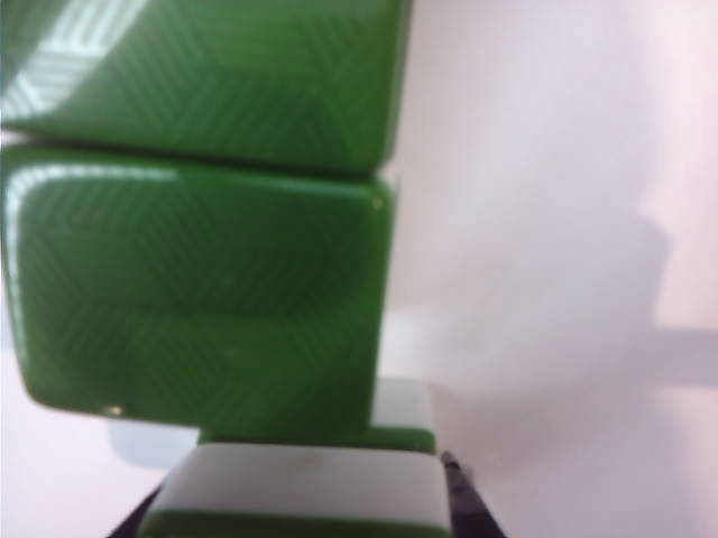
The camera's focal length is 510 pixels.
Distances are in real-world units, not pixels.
how far between point (552, 95) and point (472, 197)
Round it.

2 cm

how far between point (430, 287) and point (300, 480)
Round it.

5 cm

how far between point (617, 470) and point (406, 216)
Round it.

7 cm

How far off is point (300, 480) from whoever took this picture? Round it.

8 cm

Can you tell how far point (472, 197) is from the camera? Round it.

10 cm

Depth to point (664, 352), please. Round it.

10 cm

